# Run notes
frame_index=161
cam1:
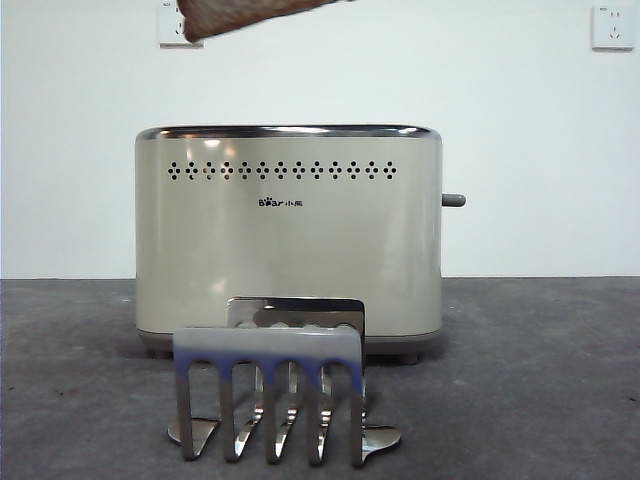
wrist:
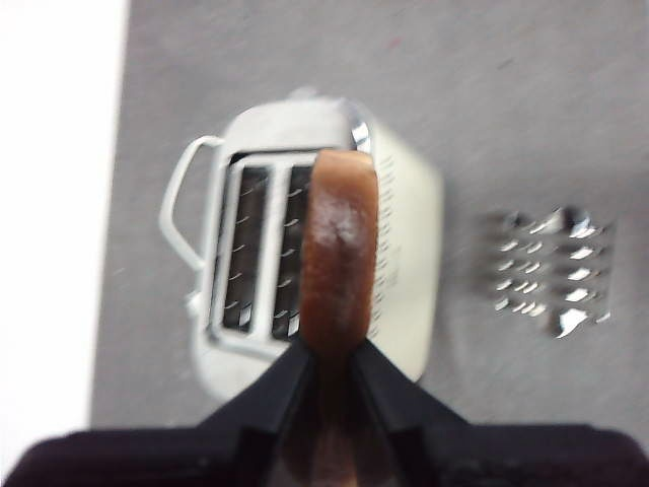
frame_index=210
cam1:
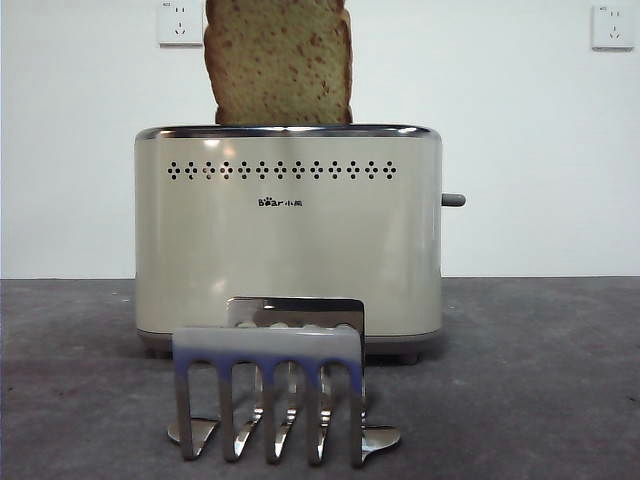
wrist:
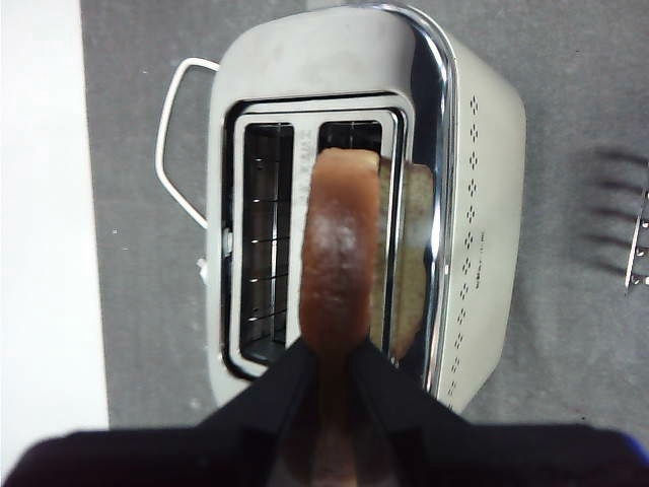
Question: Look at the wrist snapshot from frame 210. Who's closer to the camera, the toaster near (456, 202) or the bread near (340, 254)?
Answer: the bread

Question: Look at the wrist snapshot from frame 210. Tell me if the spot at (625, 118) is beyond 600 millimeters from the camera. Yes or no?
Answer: no

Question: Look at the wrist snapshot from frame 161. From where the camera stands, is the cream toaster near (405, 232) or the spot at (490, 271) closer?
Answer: the cream toaster near (405, 232)

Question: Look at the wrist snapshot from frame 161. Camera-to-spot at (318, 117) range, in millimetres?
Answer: 355 millimeters

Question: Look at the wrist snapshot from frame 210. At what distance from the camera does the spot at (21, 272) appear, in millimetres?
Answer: 597 millimeters

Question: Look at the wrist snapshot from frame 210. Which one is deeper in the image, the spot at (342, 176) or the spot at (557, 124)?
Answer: the spot at (557, 124)

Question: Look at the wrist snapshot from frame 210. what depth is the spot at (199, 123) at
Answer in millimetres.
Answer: 539 millimeters

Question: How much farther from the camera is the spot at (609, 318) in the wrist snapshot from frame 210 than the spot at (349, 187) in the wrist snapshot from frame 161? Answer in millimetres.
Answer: 229 millimeters

